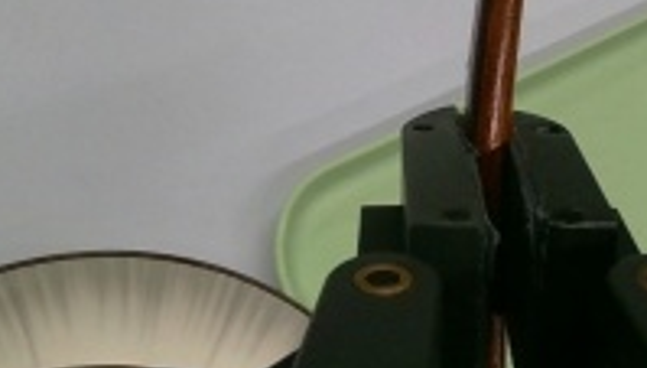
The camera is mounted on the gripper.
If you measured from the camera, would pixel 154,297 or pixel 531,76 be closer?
Pixel 154,297 is closest.
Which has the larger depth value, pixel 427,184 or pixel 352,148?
I'd go with pixel 352,148.
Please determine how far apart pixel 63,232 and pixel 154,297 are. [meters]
That's roughly 0.048m.
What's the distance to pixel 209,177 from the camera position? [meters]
About 0.252m.
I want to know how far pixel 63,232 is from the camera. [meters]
Looks like 0.237m.
